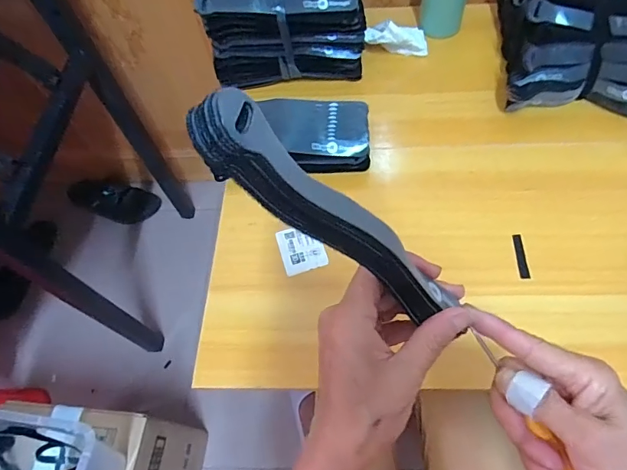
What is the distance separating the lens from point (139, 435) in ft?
2.04

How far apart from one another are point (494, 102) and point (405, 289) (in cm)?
44.5

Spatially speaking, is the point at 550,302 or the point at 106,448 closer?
the point at 550,302

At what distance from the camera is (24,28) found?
2.044 feet

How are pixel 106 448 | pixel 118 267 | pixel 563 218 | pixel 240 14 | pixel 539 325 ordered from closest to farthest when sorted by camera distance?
pixel 539 325 < pixel 563 218 < pixel 240 14 < pixel 106 448 < pixel 118 267

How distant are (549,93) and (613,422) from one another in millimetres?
464

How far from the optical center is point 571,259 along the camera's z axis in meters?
0.45

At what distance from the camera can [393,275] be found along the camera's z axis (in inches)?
8.56

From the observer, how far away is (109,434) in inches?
24.55

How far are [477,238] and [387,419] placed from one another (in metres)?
0.31

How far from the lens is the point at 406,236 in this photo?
494mm

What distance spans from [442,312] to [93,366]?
3.112 ft

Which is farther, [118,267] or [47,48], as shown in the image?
[118,267]

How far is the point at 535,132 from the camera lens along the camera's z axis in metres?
0.54

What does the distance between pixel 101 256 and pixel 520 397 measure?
1102mm

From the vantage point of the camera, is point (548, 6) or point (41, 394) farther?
point (41, 394)

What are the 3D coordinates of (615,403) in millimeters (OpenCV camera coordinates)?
(163, 91, 222)

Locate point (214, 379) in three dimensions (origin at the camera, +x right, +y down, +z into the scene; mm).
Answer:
(-95, 140, 419)

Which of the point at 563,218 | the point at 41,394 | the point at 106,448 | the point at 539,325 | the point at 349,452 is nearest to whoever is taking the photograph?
the point at 349,452

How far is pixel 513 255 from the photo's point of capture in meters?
0.46

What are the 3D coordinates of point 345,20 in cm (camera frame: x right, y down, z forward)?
(4.1, -26.9, 53.2)

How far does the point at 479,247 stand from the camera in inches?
18.46

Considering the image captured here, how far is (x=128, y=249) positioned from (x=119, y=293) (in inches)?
5.72
